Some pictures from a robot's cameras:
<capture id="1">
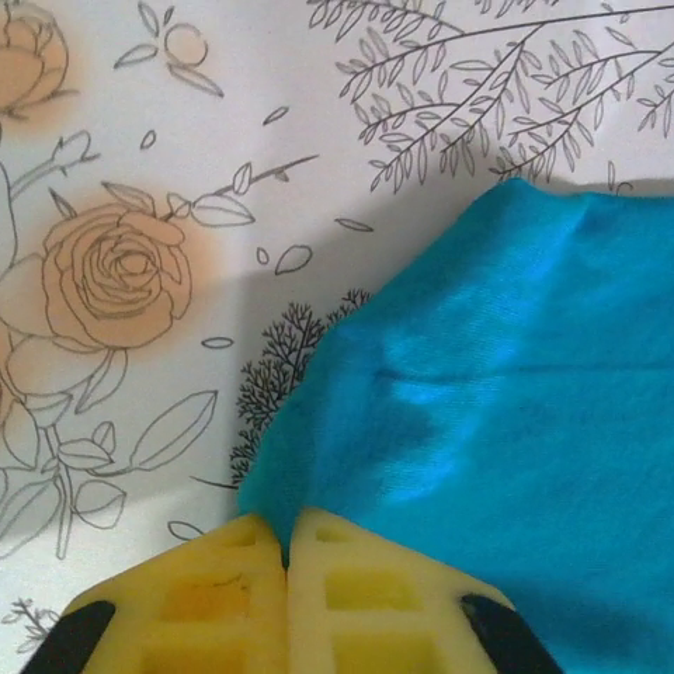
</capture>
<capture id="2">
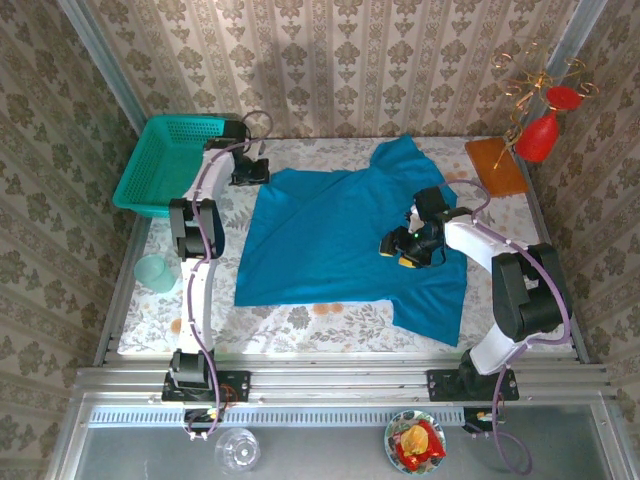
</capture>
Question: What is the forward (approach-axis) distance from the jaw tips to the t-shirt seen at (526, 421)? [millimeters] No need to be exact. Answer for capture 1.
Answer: Estimated 35 mm.

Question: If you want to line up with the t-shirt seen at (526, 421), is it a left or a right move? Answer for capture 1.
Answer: Looks like right.

